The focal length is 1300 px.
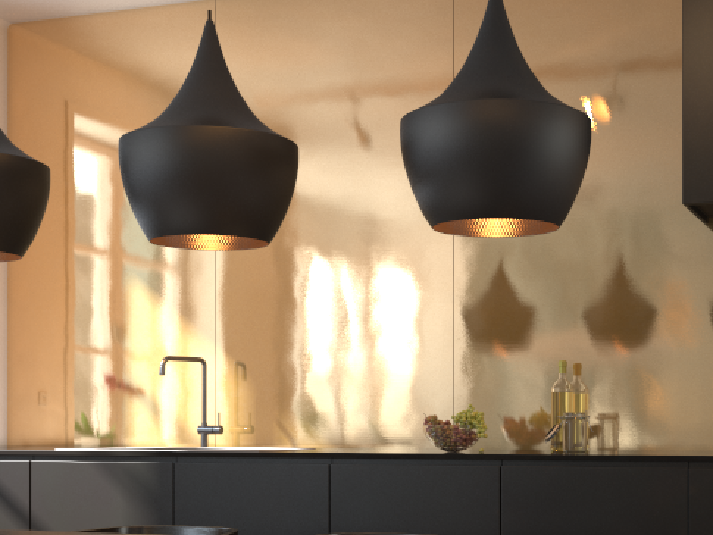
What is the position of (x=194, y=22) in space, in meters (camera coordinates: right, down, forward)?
(-0.68, -1.03, 5.78)

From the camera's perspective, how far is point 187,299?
18.6 ft

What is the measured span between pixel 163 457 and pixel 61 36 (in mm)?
2185

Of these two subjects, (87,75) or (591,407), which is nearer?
(591,407)

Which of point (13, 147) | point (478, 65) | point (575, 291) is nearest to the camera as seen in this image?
point (478, 65)

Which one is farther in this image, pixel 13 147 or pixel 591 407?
pixel 591 407

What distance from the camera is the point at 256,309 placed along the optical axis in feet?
18.1

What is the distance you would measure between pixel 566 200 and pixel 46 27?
3926mm

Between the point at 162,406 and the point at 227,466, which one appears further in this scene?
the point at 162,406

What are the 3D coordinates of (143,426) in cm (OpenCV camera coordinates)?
(-92, 69, 568)

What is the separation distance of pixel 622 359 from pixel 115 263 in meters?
2.29

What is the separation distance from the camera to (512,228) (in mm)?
2949

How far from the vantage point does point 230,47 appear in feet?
18.7

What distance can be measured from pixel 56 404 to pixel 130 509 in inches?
46.2

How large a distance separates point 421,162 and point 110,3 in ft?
11.4

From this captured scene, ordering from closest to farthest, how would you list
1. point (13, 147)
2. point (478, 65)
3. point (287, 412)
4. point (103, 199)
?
point (478, 65) < point (13, 147) < point (287, 412) < point (103, 199)

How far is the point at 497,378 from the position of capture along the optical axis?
16.6 ft

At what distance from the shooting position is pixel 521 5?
17.0 feet

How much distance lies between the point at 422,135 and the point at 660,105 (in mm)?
2445

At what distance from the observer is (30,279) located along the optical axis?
236 inches

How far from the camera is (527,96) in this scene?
267 cm

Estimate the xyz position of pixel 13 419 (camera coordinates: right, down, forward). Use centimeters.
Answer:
(-153, 69, 596)

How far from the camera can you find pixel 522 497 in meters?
4.24
